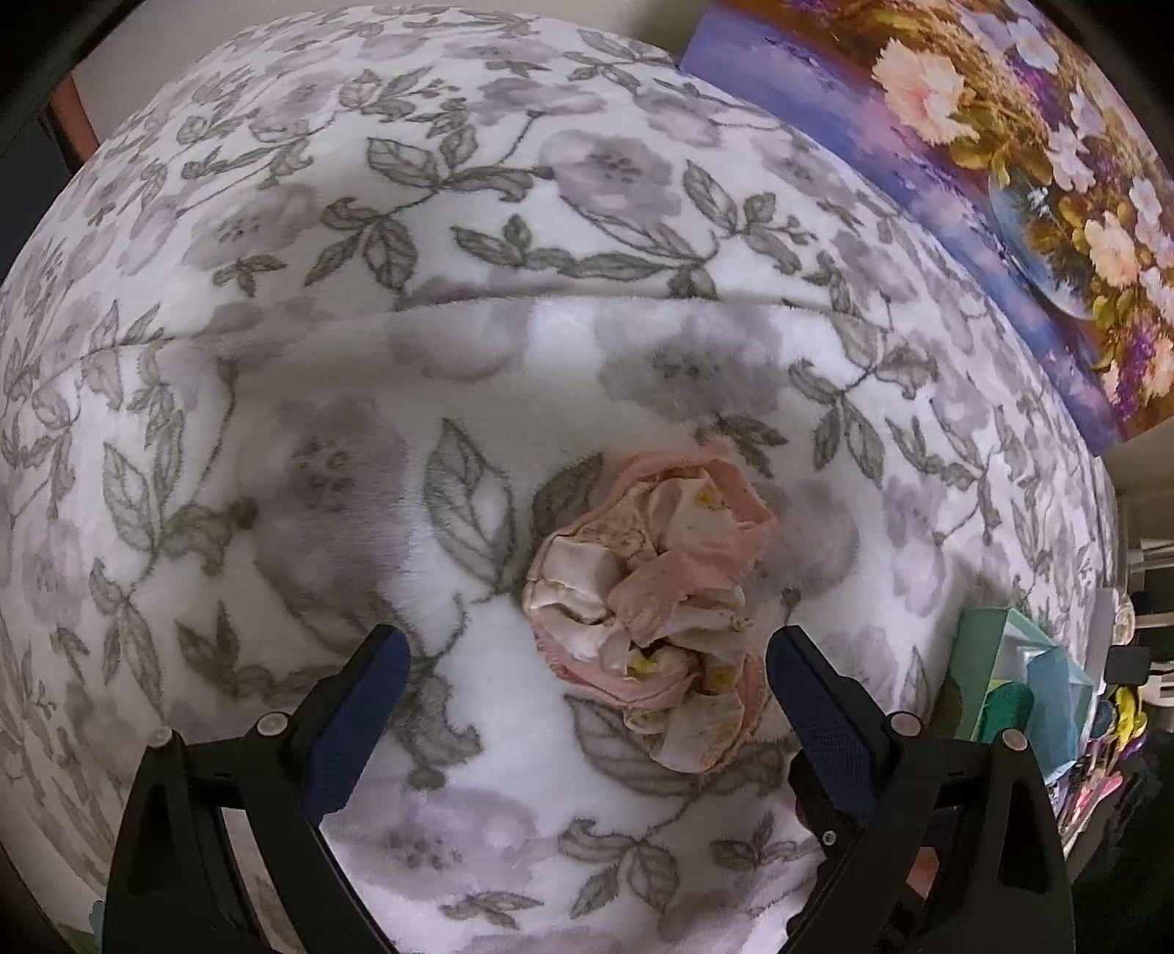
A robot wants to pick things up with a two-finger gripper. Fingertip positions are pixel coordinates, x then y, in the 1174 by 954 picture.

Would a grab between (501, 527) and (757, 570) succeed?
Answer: Yes

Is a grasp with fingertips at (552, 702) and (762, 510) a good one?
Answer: Yes

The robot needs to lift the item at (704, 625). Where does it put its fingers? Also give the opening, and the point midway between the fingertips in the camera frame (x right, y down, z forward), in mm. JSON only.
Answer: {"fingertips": [[491, 649], [749, 597]], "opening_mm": 81, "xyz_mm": [13, 35, 126]}

